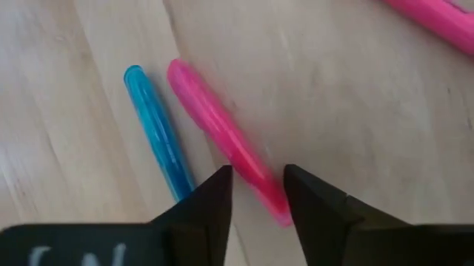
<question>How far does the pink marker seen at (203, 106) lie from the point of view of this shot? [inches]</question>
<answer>3.8 inches.</answer>
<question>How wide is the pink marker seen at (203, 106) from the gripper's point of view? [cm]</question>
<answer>1.1 centimetres.</answer>
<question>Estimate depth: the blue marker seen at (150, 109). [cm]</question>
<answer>10.5 centimetres.</answer>
